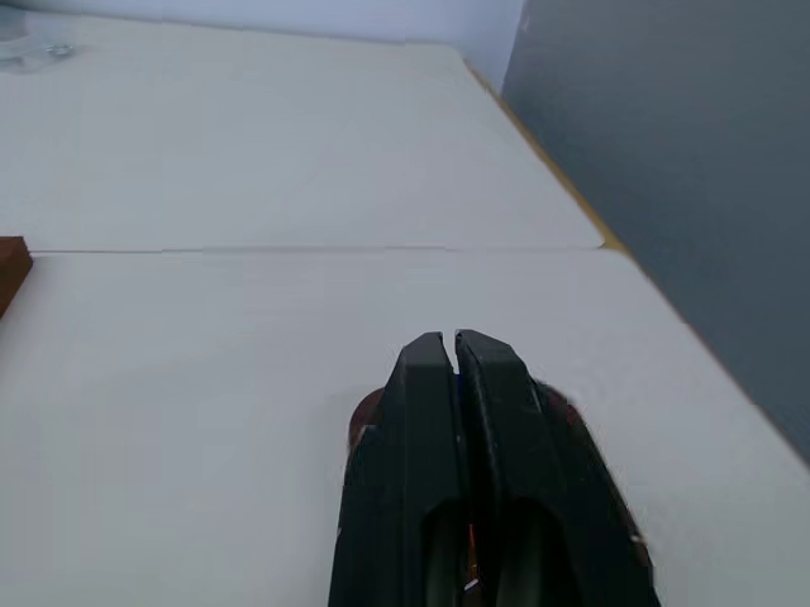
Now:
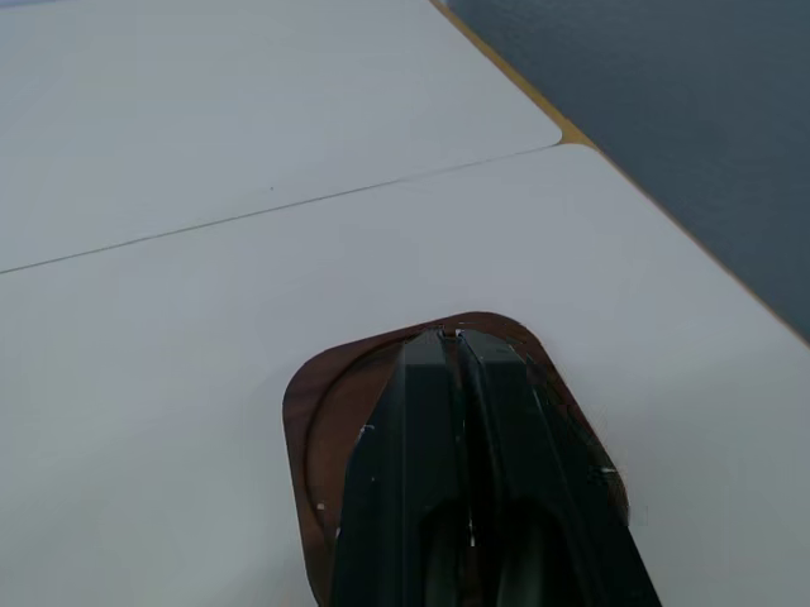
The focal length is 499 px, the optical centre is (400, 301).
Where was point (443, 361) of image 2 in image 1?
on the gripper
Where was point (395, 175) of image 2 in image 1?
[454, 250]
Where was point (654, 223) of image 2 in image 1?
[681, 344]
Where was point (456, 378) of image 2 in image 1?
on the gripper
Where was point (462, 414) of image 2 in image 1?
on the gripper
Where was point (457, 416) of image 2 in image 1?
on the gripper
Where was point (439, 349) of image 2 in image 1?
on the gripper
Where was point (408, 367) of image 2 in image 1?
on the gripper
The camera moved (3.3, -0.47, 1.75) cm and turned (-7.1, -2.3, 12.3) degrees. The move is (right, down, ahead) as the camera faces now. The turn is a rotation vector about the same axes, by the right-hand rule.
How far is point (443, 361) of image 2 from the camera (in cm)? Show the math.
Match in image 1: it moves with the camera, so can't triangulate
Depth ≈ 7.8 cm
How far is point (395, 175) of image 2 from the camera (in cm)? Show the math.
Match in image 1: (454, 250)
Lens distortion: small
With the camera's turn undone = (454, 250) rotated by (7.1, 2.3, -12.3) degrees = (456, 174)
Disparity in x = 456 - 395 = 61 px
Pixels from centre = 456 - 400 = 56 px
Depth = (focal length * move right - pixels from centre * move ahead) / disparity = (499 * 3.3 - 56 * 1.75) / 61 = (1646.7 - 98) / 61 = 1548.7 / 61 = 25.4 cm
